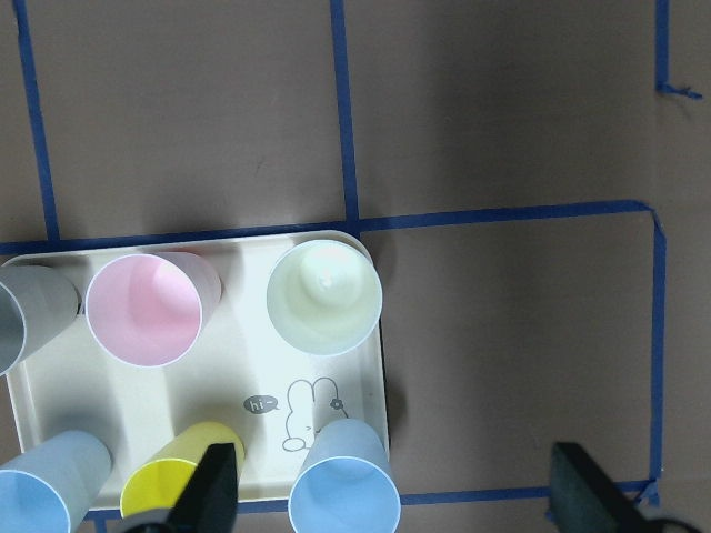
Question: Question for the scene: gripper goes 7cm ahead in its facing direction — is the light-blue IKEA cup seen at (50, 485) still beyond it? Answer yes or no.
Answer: Yes.

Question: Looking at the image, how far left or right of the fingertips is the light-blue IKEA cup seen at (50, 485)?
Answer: Left 22.5cm.

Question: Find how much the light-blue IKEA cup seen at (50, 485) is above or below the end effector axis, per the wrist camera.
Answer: Down 11.3cm.

